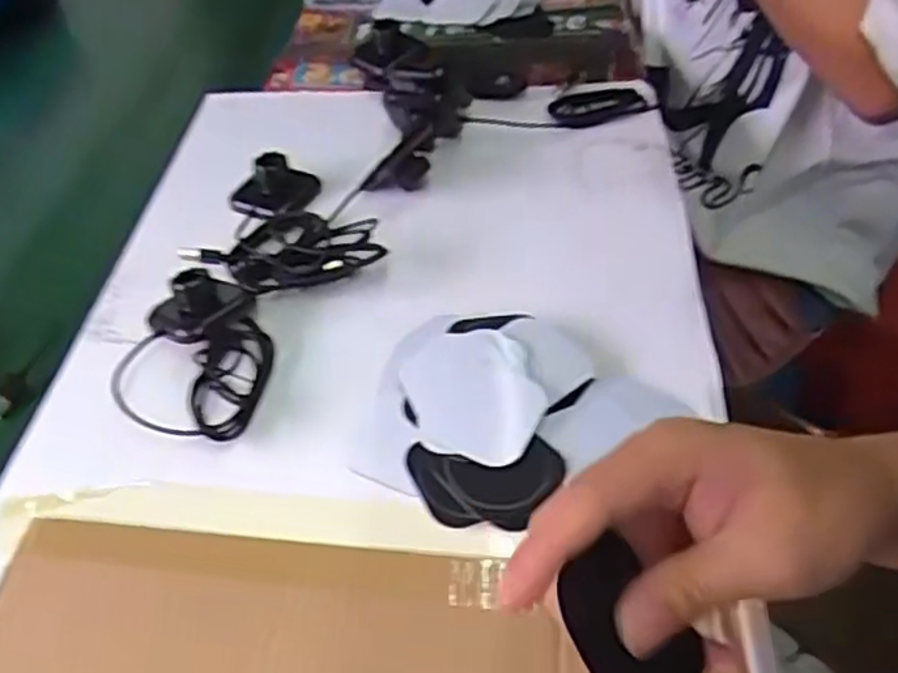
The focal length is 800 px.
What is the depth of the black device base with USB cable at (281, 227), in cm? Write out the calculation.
Edge pixels: (256, 160), (388, 252)
Physical size ~ 11.2 cm
Size in the image = sqrt((388 - 256)**2 + (252 - 160)**2) = 161 px
Distance = focal length * physical size / size in the image = 800 * 11.2 / 161 = 55.7 cm
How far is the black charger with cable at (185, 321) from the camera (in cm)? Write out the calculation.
Edge pixels: (235, 283), (165, 435)
Physical size ~ 9.9 cm
Size in the image = sqrt((235 - 165)**2 + (435 - 283)**2) = 167 px
Distance = focal length * physical size / size in the image = 800 * 9.9 / 167 = 47.4 cm
